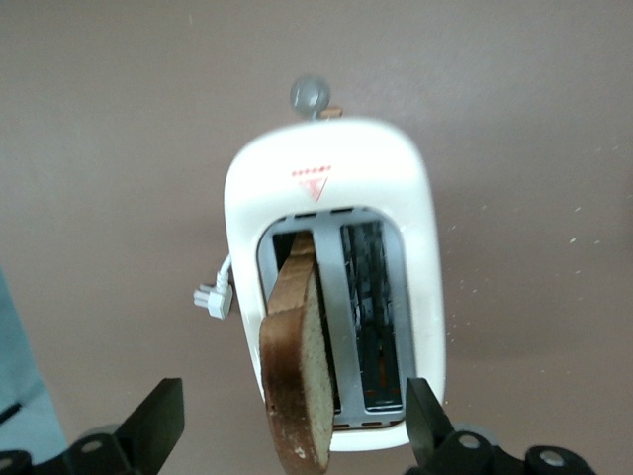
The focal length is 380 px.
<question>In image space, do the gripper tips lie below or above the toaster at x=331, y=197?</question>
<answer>below</answer>
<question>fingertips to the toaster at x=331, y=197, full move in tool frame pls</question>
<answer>1.7 cm to the right, 8.2 cm up, 5.9 cm forward</answer>
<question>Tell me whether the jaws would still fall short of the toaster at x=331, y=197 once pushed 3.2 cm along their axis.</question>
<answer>yes</answer>
